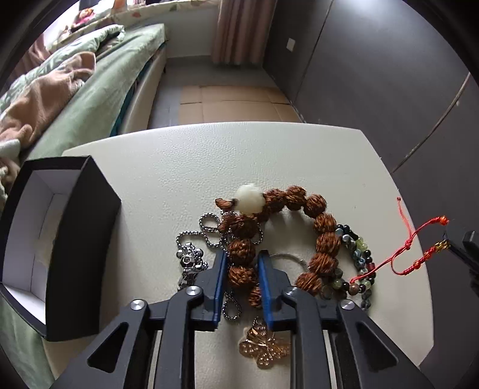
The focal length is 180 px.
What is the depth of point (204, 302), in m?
0.07
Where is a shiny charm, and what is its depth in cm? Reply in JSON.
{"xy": [190, 259], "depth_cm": 11.9}
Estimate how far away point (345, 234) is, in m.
0.14
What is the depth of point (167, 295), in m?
0.11
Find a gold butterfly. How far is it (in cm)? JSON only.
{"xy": [265, 349], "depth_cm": 9.8}
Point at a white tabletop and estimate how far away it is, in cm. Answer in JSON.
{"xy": [186, 168], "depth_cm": 15.8}
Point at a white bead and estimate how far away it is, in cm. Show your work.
Location: (250, 199)
Endpoints: (236, 199), (264, 199)
Apparent size = 264 − 236 = 28 px
True size ≈ 1.9 cm
Distance = focal length × true size ÷ apparent size = 180 × 1.9 ÷ 28 = 12.2 cm
